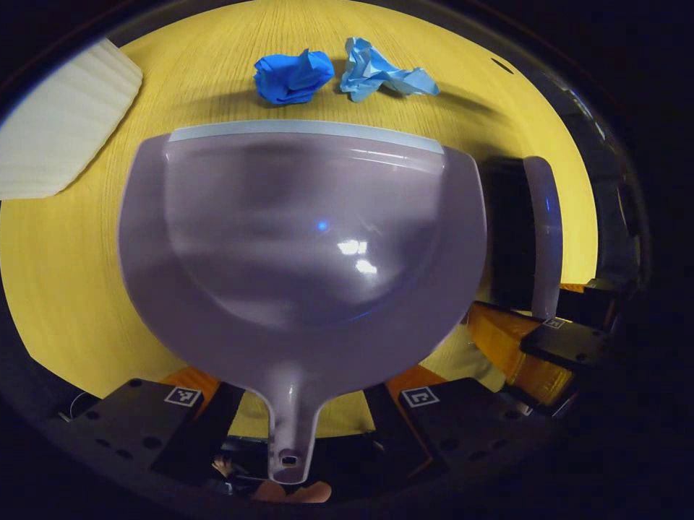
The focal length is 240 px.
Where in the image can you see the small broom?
[540,230]

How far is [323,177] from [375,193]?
0.036 metres

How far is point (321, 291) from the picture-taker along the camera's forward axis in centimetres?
14.6

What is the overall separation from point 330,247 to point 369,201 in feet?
0.139

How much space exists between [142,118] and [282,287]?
21.6cm

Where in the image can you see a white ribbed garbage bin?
(56, 137)

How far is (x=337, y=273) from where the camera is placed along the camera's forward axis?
0.484ft

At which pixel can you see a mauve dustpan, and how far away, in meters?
(303,237), 0.143 meters

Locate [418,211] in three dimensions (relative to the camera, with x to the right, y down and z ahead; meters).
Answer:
(0.050, -0.037, 0.153)

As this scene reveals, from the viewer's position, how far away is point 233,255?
0.136m

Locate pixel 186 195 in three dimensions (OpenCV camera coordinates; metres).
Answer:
(-0.105, -0.051, 0.125)

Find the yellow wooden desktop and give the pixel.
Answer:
(56, 274)

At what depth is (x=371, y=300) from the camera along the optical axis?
15.0 centimetres

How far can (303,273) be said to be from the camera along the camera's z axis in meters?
0.144

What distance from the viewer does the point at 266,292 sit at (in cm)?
14.0

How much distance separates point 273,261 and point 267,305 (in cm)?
3.2

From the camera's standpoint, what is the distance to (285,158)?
0.135 m

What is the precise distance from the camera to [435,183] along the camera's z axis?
0.502 feet
